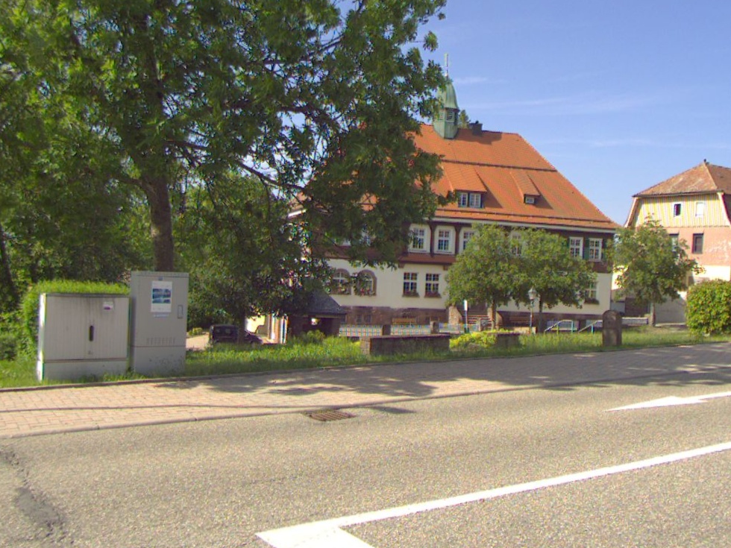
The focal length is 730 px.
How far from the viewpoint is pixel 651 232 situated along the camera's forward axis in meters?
58.1

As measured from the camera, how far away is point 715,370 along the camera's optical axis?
487 inches

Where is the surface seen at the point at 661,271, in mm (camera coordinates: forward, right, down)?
(57852, 22591, -182)

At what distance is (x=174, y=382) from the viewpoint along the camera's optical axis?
30.0 ft

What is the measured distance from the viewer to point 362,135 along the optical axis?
12.7m

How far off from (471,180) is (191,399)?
5647 centimetres

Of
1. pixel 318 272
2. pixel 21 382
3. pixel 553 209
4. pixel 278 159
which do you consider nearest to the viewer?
pixel 21 382

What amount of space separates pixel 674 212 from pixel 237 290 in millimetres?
46584

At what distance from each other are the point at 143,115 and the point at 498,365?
21.1 ft

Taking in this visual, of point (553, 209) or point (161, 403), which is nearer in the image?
point (161, 403)

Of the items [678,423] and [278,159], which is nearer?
[678,423]

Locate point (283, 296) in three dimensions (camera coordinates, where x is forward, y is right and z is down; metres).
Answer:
(45.28, -5.08, 1.33)

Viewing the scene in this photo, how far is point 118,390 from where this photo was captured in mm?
8344

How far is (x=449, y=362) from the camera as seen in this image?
11.5 m

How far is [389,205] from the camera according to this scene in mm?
12692

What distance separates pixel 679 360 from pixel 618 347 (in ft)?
5.46

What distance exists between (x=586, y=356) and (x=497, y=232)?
38.6m

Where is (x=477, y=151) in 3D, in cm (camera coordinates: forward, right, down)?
(6657, 996, -1053)

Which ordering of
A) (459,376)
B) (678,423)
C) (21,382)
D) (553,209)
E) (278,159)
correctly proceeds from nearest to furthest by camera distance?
(678,423) < (21,382) < (459,376) < (278,159) < (553,209)

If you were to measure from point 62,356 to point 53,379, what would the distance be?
2.18 ft

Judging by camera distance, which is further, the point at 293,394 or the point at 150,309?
the point at 150,309

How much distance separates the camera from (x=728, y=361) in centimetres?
1370

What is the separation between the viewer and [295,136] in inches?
428
